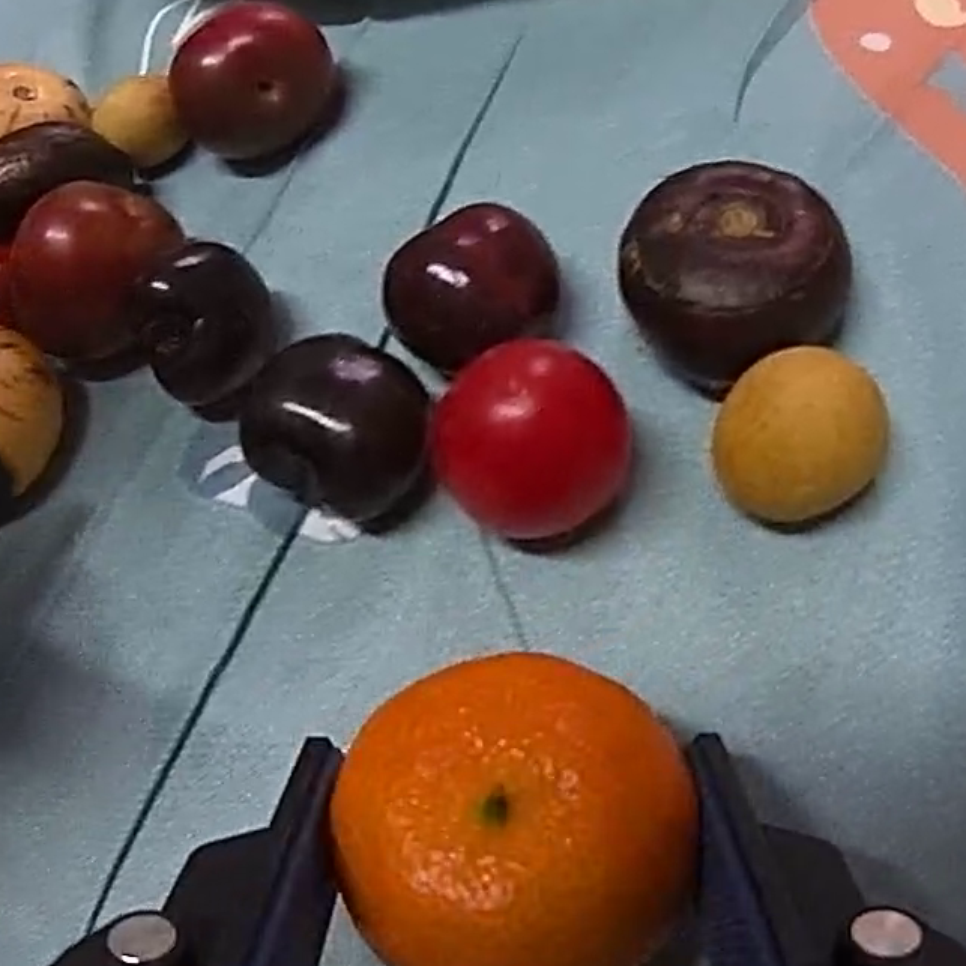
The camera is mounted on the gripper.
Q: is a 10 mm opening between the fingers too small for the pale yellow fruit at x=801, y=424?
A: Yes.
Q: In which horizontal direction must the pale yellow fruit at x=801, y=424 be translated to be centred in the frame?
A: left
